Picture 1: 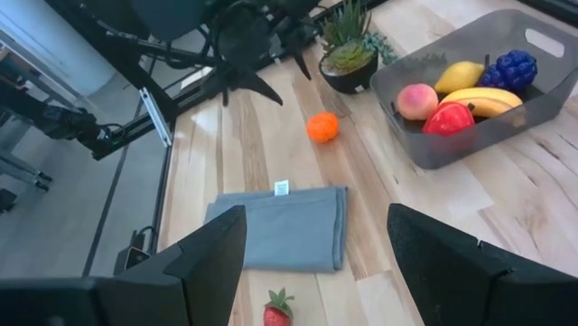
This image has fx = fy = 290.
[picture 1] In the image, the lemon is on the right.
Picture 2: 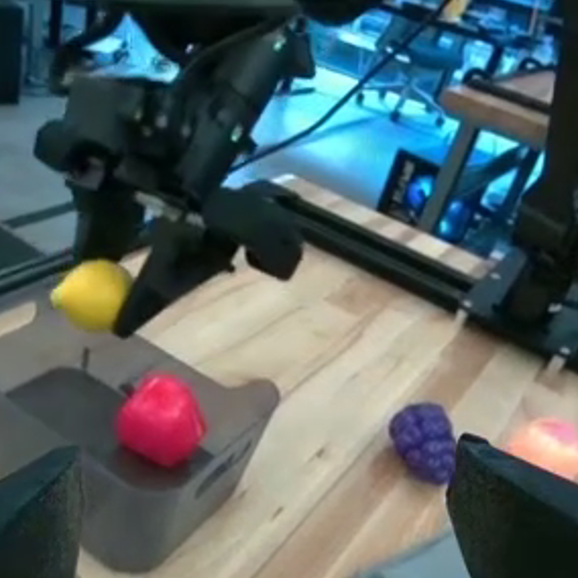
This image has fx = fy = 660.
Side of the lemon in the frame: left.
